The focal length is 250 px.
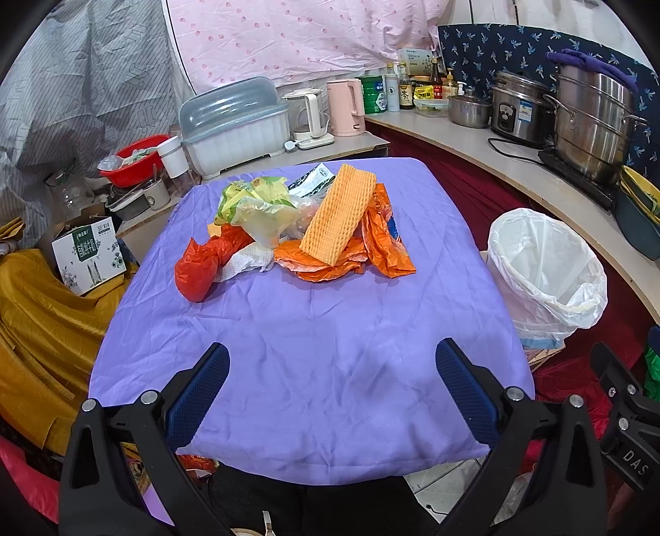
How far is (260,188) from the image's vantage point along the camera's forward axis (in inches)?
14.52

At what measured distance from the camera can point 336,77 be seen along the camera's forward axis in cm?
92.0

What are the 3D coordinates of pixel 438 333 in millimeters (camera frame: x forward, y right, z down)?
(284, 132, 80)

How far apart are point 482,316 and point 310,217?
278 mm

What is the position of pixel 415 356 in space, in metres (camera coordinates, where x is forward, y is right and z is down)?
(0.268, 0.097, 0.102)

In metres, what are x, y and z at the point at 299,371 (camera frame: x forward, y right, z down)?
(0.271, -0.036, 0.118)

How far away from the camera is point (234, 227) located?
14.89 inches

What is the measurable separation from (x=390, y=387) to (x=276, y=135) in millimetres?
857

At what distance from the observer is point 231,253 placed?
1.237 ft

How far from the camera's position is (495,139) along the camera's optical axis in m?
0.657

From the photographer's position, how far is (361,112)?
2.750 feet

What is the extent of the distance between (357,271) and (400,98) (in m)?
1.076

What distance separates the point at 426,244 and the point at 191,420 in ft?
1.311

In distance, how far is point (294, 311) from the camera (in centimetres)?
33.0

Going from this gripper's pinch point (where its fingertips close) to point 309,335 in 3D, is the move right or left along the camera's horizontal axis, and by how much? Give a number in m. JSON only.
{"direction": "left", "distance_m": 0.026}

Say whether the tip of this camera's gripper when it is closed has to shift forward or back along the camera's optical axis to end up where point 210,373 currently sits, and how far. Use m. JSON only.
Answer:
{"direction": "back", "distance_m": 0.041}

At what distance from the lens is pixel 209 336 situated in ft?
1.024

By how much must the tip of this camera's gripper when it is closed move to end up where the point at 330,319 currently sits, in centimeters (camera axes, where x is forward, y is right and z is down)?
(18.6, 0.0, 3.1)

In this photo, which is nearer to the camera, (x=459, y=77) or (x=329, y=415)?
(x=329, y=415)

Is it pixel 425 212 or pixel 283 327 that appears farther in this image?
pixel 425 212

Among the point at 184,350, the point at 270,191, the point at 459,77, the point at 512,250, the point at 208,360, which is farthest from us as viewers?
the point at 459,77

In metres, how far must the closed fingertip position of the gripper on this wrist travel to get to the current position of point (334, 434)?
0.160

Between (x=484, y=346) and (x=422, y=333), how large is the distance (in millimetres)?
84

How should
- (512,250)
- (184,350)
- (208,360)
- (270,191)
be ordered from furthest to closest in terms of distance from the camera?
(512,250) > (270,191) > (184,350) > (208,360)

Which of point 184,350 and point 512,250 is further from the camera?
point 512,250

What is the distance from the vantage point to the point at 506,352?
250 mm

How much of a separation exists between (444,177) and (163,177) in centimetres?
97.7
